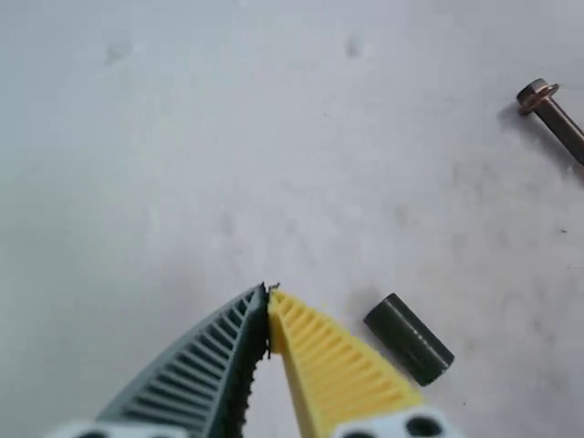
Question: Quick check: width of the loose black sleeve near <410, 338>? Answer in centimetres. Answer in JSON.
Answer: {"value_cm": 1.7}

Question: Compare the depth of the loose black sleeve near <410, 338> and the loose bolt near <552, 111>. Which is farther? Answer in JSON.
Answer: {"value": "loose bolt"}

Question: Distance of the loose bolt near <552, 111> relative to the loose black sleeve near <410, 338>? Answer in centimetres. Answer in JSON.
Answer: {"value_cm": 13.6}

